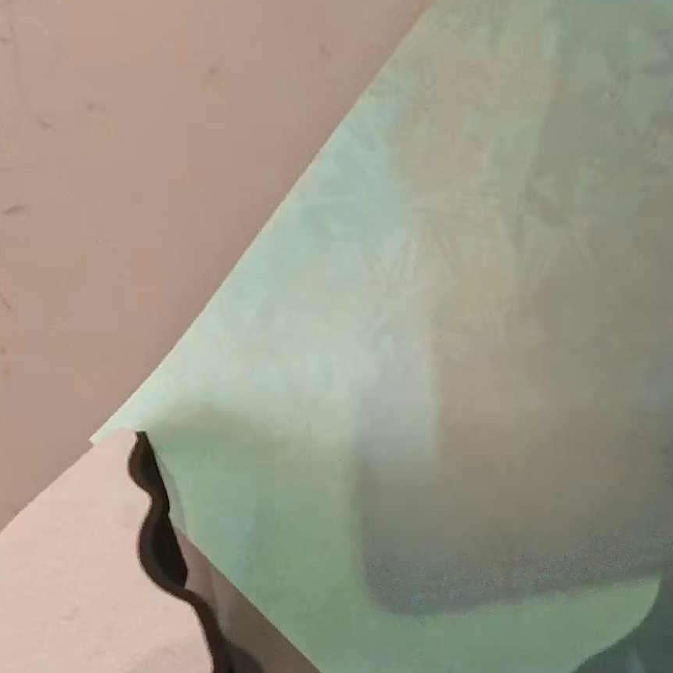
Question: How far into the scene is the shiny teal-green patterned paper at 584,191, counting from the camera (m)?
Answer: 0.106m

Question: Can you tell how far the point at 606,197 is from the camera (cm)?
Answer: 10.6cm

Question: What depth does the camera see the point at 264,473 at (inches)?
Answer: 5.3in

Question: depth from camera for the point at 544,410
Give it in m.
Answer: 0.124m

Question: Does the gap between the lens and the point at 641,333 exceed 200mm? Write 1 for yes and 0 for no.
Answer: 0

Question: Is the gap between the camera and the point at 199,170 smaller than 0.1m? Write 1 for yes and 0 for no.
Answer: 0

